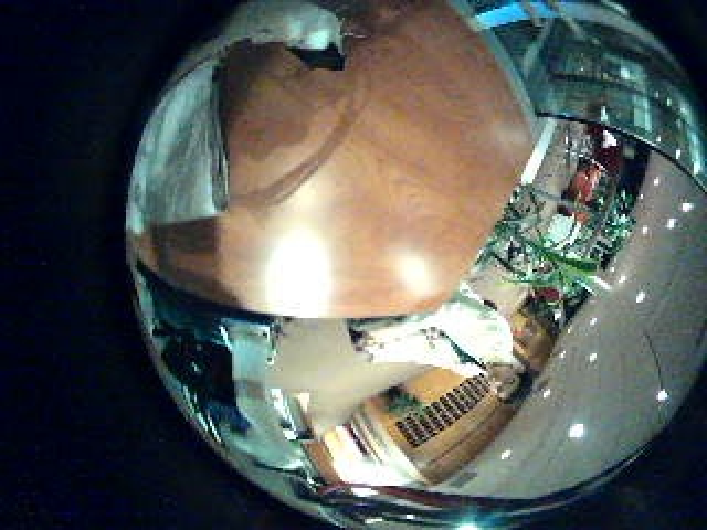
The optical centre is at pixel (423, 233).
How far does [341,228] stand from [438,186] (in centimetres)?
17.7

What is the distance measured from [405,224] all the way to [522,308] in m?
7.429

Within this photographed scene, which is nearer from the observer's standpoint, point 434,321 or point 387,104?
point 387,104

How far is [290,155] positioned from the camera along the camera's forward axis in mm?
148

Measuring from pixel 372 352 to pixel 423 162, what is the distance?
884 mm

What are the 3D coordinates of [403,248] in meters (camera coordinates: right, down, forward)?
(-0.039, 0.029, 0.309)

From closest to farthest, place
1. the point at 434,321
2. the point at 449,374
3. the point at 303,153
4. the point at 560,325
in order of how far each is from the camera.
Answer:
1. the point at 303,153
2. the point at 434,321
3. the point at 449,374
4. the point at 560,325

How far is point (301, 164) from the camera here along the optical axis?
16.0cm

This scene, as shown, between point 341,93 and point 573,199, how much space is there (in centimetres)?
490.9

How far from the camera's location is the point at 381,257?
0.289 meters

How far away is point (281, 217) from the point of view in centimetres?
17.1

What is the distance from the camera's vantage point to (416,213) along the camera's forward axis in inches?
11.41

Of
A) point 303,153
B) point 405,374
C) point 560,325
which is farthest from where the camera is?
point 560,325

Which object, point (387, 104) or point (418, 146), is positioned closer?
point (387, 104)

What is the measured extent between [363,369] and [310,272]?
2.739 m

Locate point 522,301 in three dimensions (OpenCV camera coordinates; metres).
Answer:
(3.967, 2.742, 5.767)

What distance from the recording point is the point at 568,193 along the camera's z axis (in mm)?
3264

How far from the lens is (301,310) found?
239mm

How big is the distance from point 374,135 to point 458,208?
0.715 ft

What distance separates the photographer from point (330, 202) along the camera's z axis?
0.201 meters

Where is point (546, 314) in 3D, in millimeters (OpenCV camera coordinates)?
(4751, 3148, 5055)

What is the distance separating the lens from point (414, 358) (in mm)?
781
